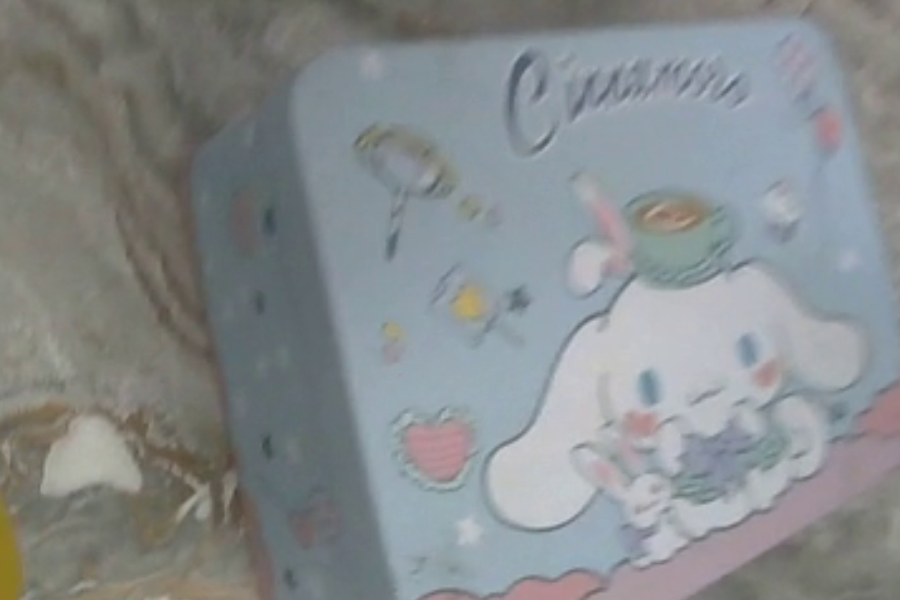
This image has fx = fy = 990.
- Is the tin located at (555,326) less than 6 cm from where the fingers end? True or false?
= false
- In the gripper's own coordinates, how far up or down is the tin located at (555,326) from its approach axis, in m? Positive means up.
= -0.05
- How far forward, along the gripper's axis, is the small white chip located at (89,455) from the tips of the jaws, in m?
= 0.10
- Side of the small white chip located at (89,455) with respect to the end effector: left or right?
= left
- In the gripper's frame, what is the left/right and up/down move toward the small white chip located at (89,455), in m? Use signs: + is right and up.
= -0.09, -0.08
